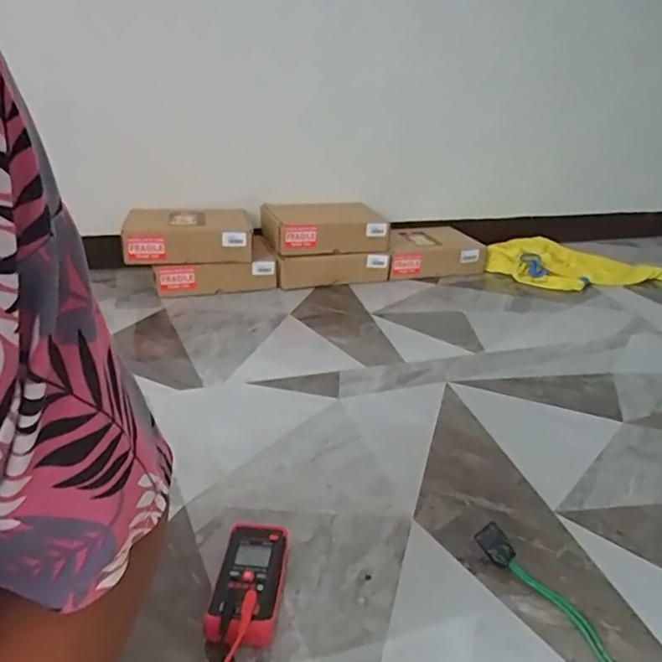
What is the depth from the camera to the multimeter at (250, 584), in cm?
51.7
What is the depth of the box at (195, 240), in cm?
118.9
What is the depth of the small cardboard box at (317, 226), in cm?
128.5
